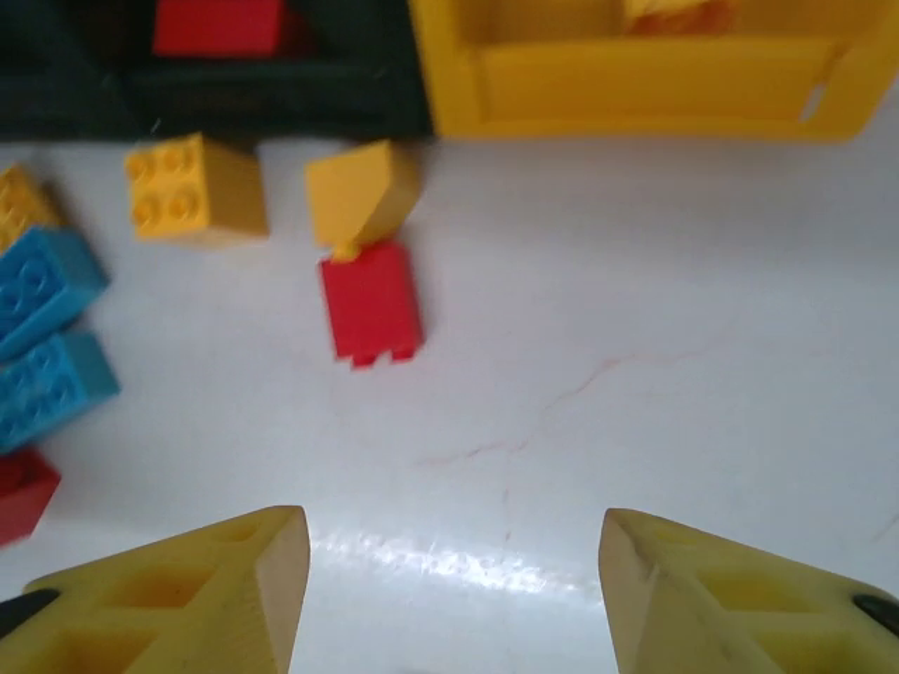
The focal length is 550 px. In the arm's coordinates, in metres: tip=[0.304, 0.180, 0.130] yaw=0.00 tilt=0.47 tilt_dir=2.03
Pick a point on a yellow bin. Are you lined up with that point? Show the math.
Yellow bin: pixel (804, 69)
Going straight down, the gripper lands at: (522, 413)
Gap right in the picture ≈ 0.076 m
Gap up in the picture ≈ 0.101 m
Picture right, in the arm's axes = (cos(yaw), sin(yaw)) = (cos(0.00), sin(0.00)) = (1.000, 0.000)
Picture up, in the arm's axes = (-sin(yaw), cos(yaw)) = (0.000, 1.000)
Move = gap right × picture right + gap up × picture up = 0.076 × (1.000, 0.000) + 0.101 × (0.000, 1.000) = (0.076, 0.101) m
Goal = tip + move = (0.304, 0.180) + (0.076, 0.101) = (0.380, 0.281) m
Distance to move = √(0.076² + 0.101²) = 0.126 m
Lined up (within 0.02 m)? 0.126 ≥ 0.02, so no
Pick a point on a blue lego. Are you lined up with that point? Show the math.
Blue lego: pixel (63, 378)
Going straight down, the gripper lands at: (522, 413)
Gap right in the picture ≈ -0.191 m
Gap up in the picture ≈ 0.010 m
Picture right, in the arm's axes = (cos(yaw), sin(yaw)) = (cos(0.00), sin(0.00)) = (1.000, 0.000)
Picture up, in the arm's axes = (-sin(yaw), cos(yaw)) = (0.000, 1.000)
Move = gap right × picture right + gap up × picture up = -0.191 × (1.000, 0.000) + 0.010 × (0.000, 1.000) = (-0.191, 0.010) m
Goal = tip + move = (0.304, 0.180) + (-0.191, 0.010) = (0.113, 0.190) m
Distance to move = √((-0.191)² + 0.010²) = 0.191 m
Lined up (within 0.02 m)? 0.191 ≥ 0.02, so no
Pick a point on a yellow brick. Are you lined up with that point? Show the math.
Yellow brick: pixel (198, 195)
Going straight down, the gripper lands at: (522, 413)
Gap right in the picture ≈ -0.109 m
Gap up in the picture ≈ 0.078 m
Picture right, in the arm's axes = (cos(yaw), sin(yaw)) = (cos(0.00), sin(0.00)) = (1.000, 0.000)
Picture up, in the arm's axes = (-sin(yaw), cos(yaw)) = (0.000, 1.000)
Move = gap right × picture right + gap up × picture up = -0.109 × (1.000, 0.000) + 0.078 × (0.000, 1.000) = (-0.109, 0.078) m
Goal = tip + move = (0.304, 0.180) + (-0.109, 0.078) = (0.195, 0.258) m
Distance to move = √((-0.109)² + 0.078²) = 0.134 m
Lined up (within 0.02 m)? 0.134 ≥ 0.02, so no
